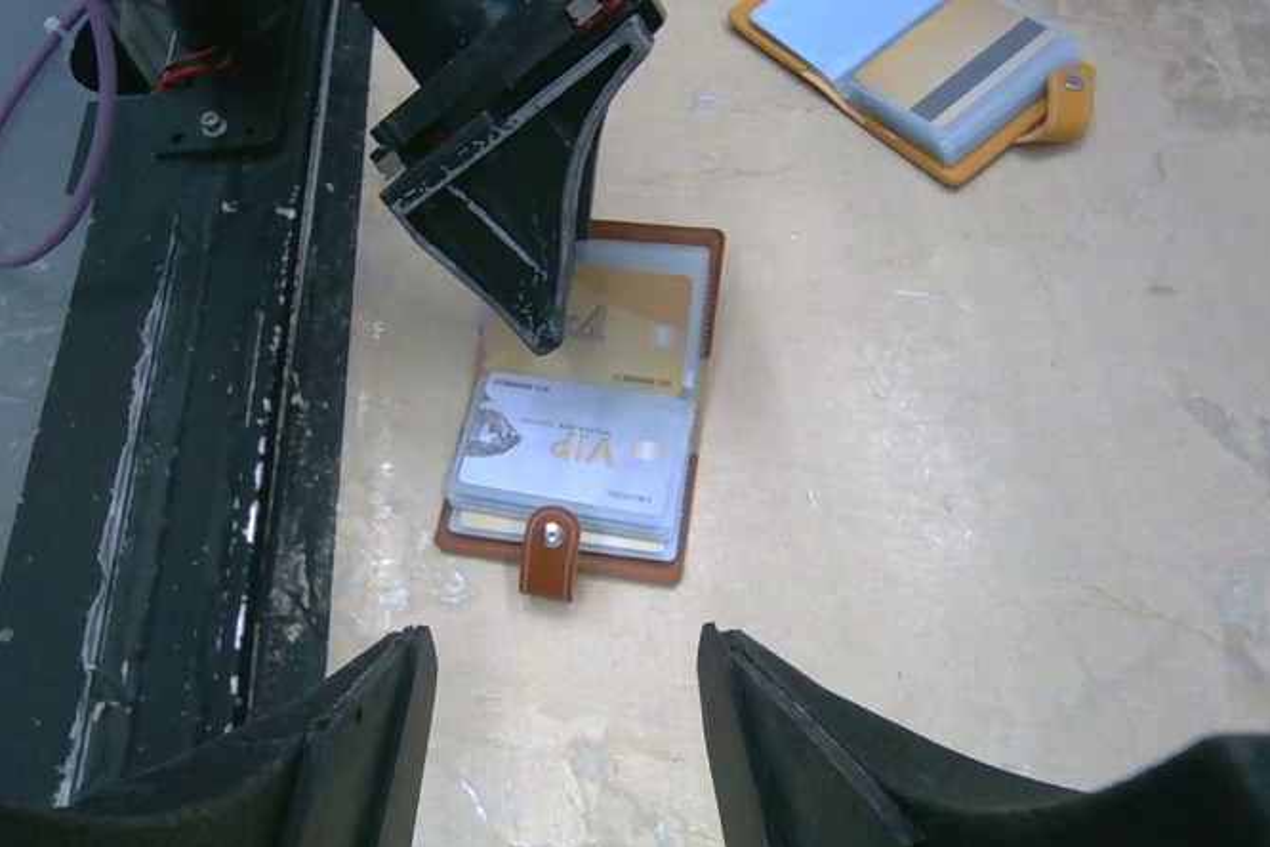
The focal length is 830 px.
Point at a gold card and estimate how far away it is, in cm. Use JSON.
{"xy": [626, 332], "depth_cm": 36.1}
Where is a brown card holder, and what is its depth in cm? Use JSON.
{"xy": [553, 561], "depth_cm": 32.1}
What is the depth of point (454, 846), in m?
0.307
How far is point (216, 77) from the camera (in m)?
0.457
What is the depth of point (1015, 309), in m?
0.369
